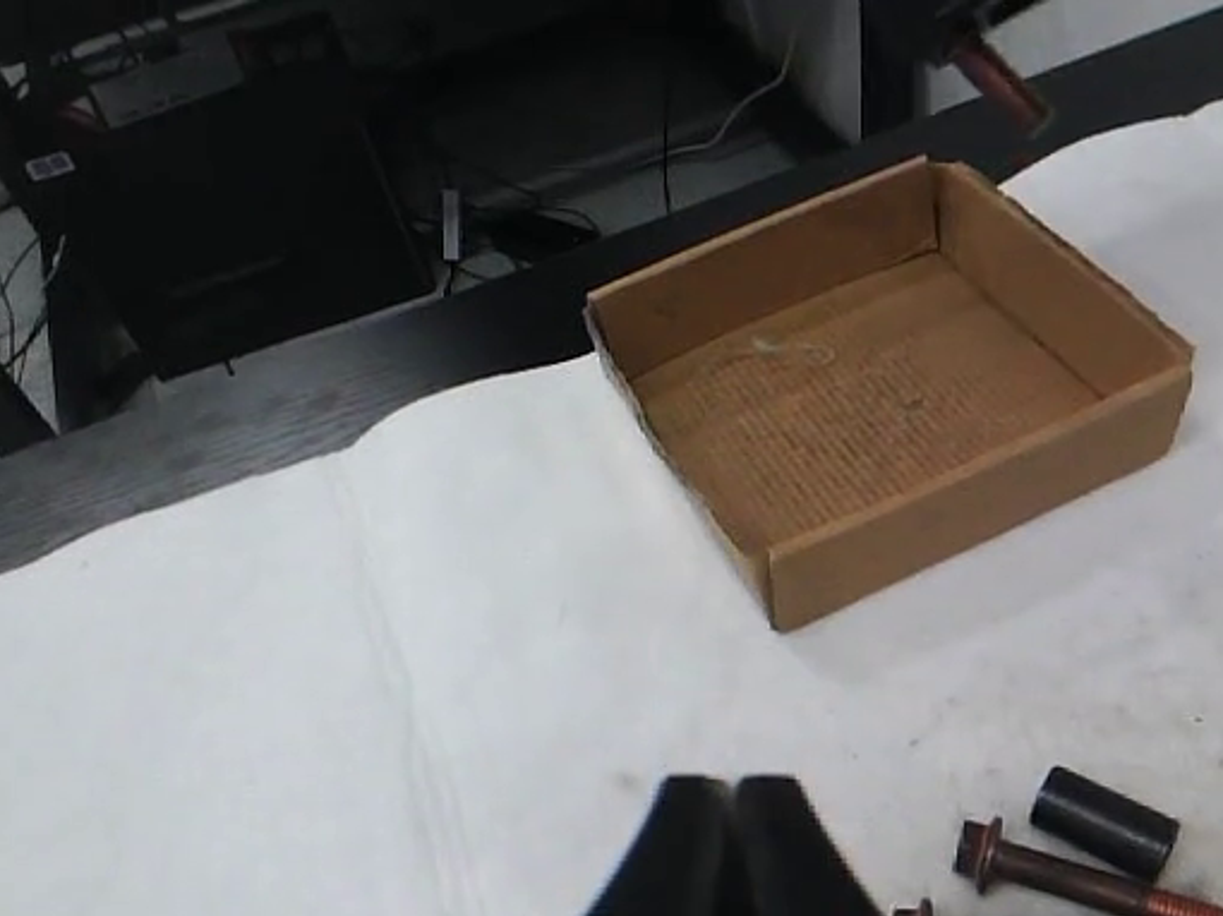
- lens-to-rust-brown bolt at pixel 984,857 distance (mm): 304
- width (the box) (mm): 164
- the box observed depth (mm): 449
